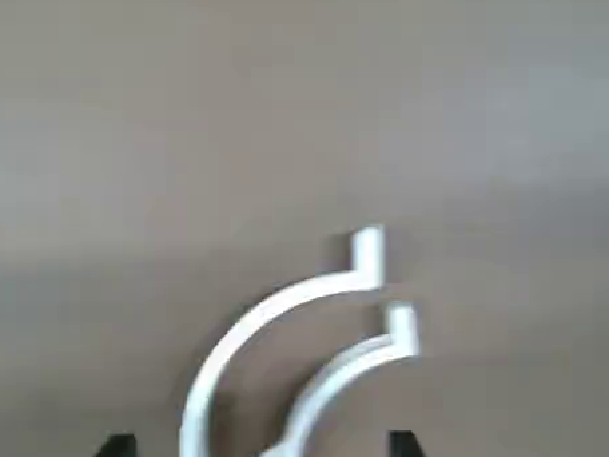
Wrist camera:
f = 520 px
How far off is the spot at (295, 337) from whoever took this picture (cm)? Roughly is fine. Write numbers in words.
Twenty-five centimetres.
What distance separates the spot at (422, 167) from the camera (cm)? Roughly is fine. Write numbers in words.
Twenty-five centimetres.
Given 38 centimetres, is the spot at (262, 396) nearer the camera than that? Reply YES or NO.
YES.
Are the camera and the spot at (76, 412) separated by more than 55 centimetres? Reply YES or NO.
NO.
